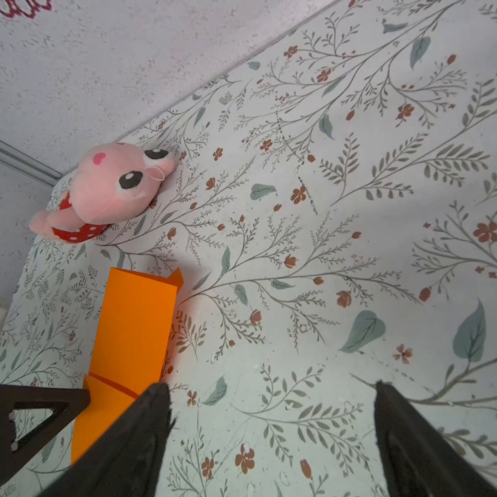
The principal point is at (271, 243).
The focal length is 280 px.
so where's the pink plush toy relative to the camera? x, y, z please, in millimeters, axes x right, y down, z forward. (-179, -76, 329)
